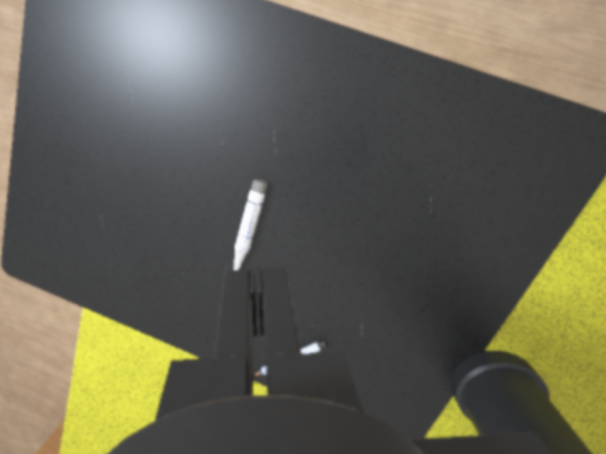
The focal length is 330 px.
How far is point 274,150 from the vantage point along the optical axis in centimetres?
34.2

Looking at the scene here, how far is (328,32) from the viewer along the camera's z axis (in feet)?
0.99

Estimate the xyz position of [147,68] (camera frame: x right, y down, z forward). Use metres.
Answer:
(-0.166, -0.170, 0.318)

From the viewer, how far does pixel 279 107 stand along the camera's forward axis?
327 millimetres

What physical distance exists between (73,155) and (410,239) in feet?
1.30

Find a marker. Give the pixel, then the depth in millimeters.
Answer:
(249, 221), 353 millimeters

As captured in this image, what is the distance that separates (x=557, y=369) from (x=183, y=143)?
0.48 metres

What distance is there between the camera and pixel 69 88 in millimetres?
327

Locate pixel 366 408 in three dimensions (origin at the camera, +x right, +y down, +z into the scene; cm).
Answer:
(7.3, 22.4, 44.5)

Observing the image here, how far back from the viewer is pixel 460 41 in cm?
97.6

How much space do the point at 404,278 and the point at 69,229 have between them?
0.41m

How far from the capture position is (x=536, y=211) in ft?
1.15

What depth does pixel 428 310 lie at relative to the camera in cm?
39.4

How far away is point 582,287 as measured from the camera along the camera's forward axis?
378mm
